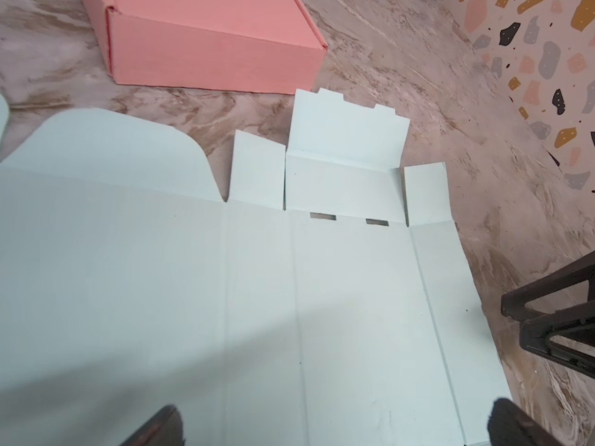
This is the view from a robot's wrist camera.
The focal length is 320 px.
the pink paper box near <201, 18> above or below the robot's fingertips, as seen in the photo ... above
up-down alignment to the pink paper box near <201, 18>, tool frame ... 116 mm up
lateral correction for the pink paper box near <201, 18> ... 79 mm to the left
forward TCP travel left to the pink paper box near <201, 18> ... 172 mm
